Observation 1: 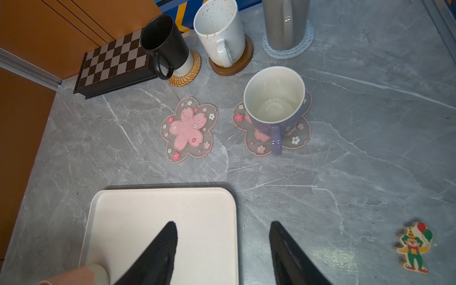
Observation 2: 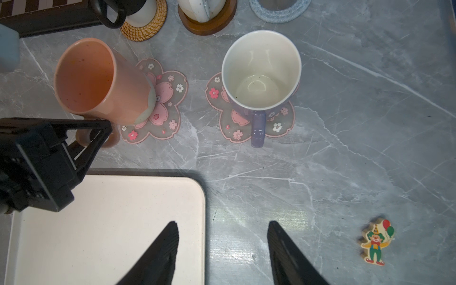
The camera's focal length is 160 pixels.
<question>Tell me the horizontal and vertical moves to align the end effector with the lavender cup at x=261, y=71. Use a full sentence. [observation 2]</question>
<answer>You point straight at the lavender cup at x=261, y=71 after moving 6.3 cm to the right and 6.2 cm up.</answer>
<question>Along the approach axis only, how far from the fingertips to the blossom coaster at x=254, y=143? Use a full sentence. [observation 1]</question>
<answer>Depth-wise, along the approach, the blossom coaster at x=254, y=143 lies in front of the fingers by 21.5 cm.</answer>
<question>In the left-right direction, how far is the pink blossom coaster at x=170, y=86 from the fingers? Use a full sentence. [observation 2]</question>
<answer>In the left-right direction, the pink blossom coaster at x=170, y=86 is displaced from the claw by 9.2 cm to the left.</answer>
